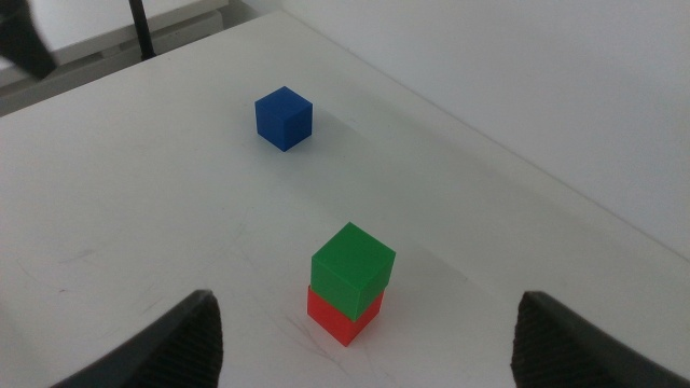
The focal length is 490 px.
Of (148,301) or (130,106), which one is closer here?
(148,301)

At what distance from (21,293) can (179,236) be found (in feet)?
0.488

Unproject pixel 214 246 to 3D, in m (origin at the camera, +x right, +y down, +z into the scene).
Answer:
(-0.129, 0.052, 0.508)

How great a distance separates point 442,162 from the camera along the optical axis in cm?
62.6

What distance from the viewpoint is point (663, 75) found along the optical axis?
0.480 metres

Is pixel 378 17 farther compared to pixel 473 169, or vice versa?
pixel 378 17

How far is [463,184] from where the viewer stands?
0.601 meters

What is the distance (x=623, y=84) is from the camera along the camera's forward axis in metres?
0.513

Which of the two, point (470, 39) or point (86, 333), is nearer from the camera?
point (86, 333)

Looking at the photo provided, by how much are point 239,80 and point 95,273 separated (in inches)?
13.74

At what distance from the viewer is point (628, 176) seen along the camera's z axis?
557 millimetres

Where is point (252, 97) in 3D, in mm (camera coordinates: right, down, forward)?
(-119, -139, 684)

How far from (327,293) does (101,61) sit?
60.1 centimetres

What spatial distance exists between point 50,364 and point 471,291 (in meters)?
0.391

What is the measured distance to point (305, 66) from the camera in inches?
29.37

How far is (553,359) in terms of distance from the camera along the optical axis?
100mm

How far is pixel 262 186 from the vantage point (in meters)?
0.570
